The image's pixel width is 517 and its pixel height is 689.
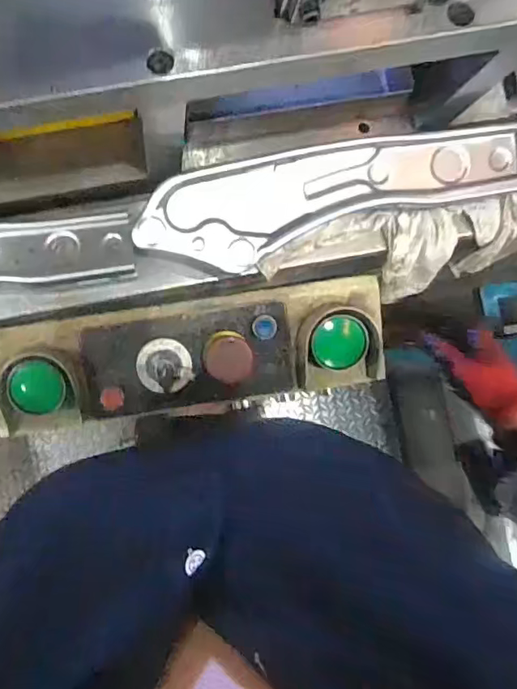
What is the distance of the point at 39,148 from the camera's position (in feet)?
1.734

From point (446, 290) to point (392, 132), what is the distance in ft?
1.917

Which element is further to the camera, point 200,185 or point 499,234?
point 499,234

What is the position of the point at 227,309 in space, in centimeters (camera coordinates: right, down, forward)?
(-4.4, -4.5, 64.2)

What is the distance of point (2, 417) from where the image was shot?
1.937ft

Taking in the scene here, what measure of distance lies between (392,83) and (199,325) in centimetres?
36.2

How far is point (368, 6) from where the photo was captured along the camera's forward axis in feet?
1.288

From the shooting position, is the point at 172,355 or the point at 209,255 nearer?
the point at 209,255

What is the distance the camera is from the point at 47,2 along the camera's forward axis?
16.63 inches

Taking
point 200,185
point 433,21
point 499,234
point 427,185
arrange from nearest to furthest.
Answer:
point 433,21, point 200,185, point 427,185, point 499,234

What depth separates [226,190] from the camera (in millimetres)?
548

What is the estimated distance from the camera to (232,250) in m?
0.556

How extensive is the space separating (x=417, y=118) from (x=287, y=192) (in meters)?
0.190

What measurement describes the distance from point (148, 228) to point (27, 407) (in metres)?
0.271

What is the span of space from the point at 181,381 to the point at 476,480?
34.4cm

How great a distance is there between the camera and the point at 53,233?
559 millimetres

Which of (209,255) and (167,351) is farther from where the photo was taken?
(167,351)

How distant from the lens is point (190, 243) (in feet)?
1.793

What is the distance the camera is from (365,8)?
394 millimetres

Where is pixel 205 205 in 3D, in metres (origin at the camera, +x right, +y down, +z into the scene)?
(-0.061, -0.151, 0.545)

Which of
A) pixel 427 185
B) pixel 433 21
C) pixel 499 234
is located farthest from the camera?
pixel 499 234

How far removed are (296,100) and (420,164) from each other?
16.0cm

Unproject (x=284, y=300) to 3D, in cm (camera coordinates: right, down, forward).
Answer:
(2.7, -5.6, 64.9)
